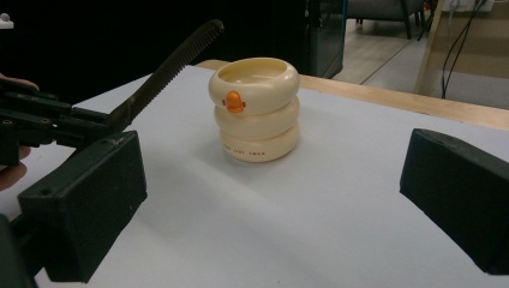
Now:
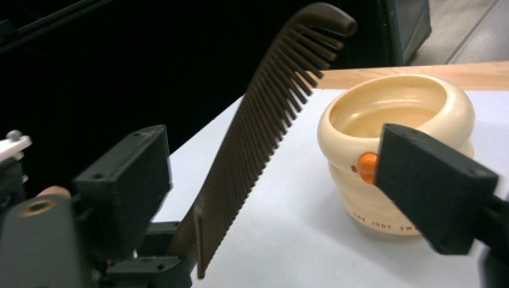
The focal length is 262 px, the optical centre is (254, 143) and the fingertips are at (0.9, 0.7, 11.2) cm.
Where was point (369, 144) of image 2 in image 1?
[234, 87]
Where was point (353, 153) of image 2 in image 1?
[225, 91]
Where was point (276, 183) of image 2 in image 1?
[178, 130]
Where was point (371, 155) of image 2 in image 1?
[234, 93]
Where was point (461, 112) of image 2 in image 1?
[288, 78]
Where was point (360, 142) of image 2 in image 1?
[230, 85]
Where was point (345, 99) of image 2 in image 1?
[231, 67]
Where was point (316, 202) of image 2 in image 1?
[203, 143]
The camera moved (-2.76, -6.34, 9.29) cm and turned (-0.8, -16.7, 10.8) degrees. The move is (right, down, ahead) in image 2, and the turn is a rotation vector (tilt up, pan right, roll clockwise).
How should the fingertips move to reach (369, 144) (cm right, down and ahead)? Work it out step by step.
Same point in image 1: (234, 87)
Lens distortion: small
Corrected for the turn = (234, 87) rotated by (0.8, 16.7, -10.8) degrees = (300, 80)
Disparity in x = 300 - 369 = -69 px
Pixels from centre = 300 - 254 = 46 px
Depth = (focal length · move right - pixels from centre · move ahead) / disparity = (262 · (-2.76) - 46 · 9.29) / (-69) = (-723.12 - 427.34) / (-69) = -1150.46 / (-69) = 16.7 cm
Right of the camera = (x - centre x) · depth / focal length = (369 - 254) · 16.7 / 262 = 7.3 cm
Down from the camera = (y - centre y) · depth / focal length = (144 - 143) · 16.7 / 262 = 0.1 cm
Offset = (right, down, depth) - fingertips = (7.3, 0.1, 16.7) - (0.9, 0.7, 11.2) = (6.4, -0.6, 5.5) cm
Would the fingertips close on that exact spot? no
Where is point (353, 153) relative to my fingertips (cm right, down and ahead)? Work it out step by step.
Same point in image 1: (225, 91)
Lens distortion: small
Corrected for the turn = (225, 91) rotated by (0.8, 16.7, -10.8) degrees = (292, 86)
Disparity in y = 86 - 153 = -67 px
Pixels from centre = 86 - 143 = -57 px
Depth = (focal length · move down - pixels from centre · move ahead) / disparity = (262 · (-6.34) - (-57) · 9.29) / (-67) = (-1661.08 - (-529.53)) / (-67) = -1131.55 / (-67) = 16.9 cm
Right of the camera = (x - centre x) · depth / focal length = (353 - 254) · 16.9 / 262 = 6.4 cm
Down from the camera = (y - centre y) · depth / focal length = (153 - 143) · 16.9 / 262 = 0.6 cm
Offset = (right, down, depth) - fingertips = (6.4, 0.6, 16.9) - (0.9, 0.7, 11.2) = (5.5, -0.1, 5.7) cm
Would the fingertips close on that exact spot? no
